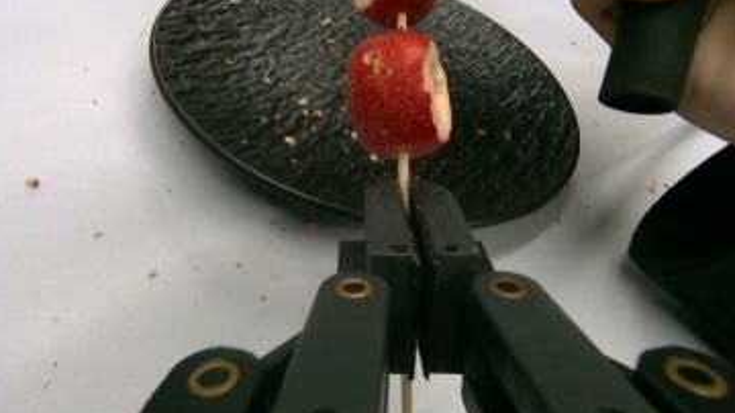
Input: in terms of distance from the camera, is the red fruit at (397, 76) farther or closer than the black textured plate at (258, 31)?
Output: closer
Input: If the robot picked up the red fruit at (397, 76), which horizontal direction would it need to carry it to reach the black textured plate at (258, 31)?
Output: left
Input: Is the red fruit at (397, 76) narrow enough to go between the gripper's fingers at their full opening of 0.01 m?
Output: nope
